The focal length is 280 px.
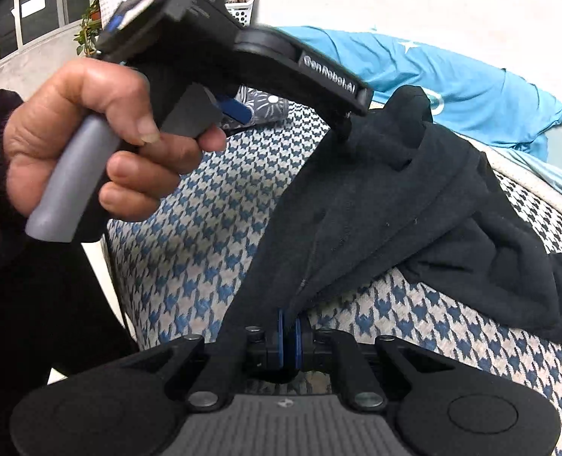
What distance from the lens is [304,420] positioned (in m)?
0.048

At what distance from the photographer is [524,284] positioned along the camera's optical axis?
0.173 meters

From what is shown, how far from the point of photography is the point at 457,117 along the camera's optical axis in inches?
16.44

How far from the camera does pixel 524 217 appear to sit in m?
0.270

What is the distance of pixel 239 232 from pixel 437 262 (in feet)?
0.617

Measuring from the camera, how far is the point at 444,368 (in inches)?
2.50

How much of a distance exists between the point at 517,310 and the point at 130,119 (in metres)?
0.298

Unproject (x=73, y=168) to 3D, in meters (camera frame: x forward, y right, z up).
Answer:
(0.104, -0.096, 0.030)

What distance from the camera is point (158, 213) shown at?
1.023ft

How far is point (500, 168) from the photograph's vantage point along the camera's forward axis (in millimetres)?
352

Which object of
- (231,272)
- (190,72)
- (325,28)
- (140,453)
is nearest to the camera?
(140,453)

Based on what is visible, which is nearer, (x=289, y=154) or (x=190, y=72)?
(x=190, y=72)

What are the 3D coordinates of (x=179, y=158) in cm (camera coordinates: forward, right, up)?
(14.2, -5.4, 3.8)

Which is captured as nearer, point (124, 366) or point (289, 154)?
point (124, 366)

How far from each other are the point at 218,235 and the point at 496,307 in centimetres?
26.9

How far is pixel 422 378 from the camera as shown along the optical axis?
2.27 inches

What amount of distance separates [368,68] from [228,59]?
0.532 meters
